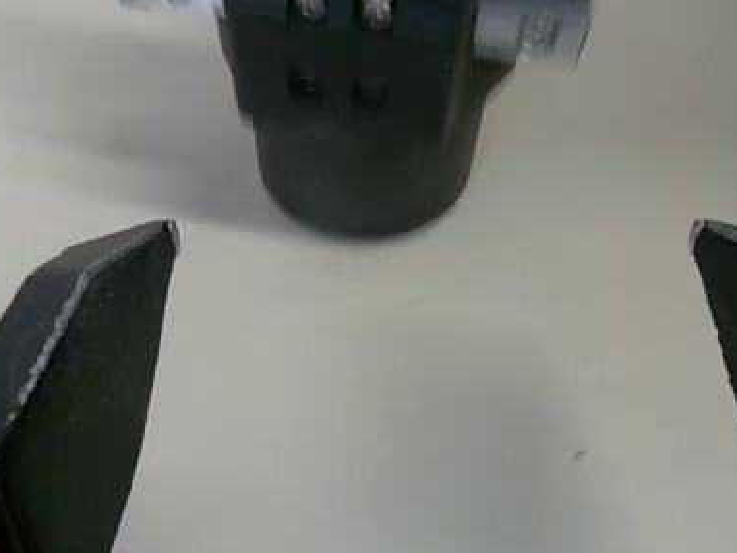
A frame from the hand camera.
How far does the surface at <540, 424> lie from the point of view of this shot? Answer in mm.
132 mm
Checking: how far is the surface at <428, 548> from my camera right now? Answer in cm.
12.2 cm
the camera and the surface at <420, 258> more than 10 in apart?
nope
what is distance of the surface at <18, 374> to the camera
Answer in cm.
6.5 cm
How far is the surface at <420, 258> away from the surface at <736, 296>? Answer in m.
0.072 m
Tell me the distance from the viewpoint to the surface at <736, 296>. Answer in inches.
3.5 in
